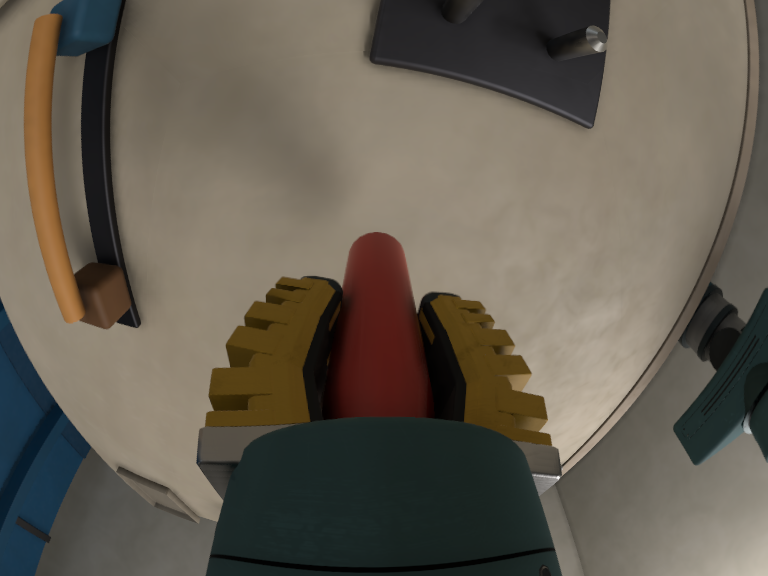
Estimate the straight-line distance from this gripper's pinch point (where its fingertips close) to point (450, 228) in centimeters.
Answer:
14.0

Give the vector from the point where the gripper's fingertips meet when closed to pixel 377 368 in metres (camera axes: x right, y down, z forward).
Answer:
(0.001, 0.004, -0.037)

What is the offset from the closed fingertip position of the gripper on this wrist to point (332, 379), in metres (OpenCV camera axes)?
(-0.012, 0.009, -0.033)

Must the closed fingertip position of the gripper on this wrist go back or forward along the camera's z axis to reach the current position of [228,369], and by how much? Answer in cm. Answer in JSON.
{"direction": "back", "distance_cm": 5.1}

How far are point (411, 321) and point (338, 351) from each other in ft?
0.095

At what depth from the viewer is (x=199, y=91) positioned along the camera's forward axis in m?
0.165

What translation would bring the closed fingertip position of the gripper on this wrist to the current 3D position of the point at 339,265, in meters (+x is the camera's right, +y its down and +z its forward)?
(-0.034, -0.036, 0.126)

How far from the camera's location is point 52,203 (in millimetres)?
125

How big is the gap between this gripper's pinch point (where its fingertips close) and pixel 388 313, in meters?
0.017

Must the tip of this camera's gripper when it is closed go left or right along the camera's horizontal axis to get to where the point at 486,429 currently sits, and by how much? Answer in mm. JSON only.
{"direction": "right", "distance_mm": 20}

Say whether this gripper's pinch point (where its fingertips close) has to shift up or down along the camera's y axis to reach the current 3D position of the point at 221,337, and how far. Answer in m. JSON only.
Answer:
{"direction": "down", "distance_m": 0.034}

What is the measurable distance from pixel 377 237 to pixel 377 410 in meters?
0.110

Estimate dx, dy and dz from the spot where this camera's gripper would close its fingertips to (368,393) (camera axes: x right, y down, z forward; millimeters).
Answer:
(-2, 9, -44)

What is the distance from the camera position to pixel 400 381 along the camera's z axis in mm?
77

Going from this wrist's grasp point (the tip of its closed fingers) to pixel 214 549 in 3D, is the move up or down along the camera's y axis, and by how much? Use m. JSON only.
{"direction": "down", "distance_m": 0.025}

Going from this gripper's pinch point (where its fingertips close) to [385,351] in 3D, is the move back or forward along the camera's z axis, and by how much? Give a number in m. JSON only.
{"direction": "back", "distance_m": 0.031}

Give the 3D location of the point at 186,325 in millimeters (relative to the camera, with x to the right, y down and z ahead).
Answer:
(-209, 40, 272)

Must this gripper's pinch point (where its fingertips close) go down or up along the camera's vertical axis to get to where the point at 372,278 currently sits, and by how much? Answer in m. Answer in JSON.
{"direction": "up", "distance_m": 0.022}

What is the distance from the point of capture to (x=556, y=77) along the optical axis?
157mm

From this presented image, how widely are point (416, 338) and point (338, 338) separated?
26 mm
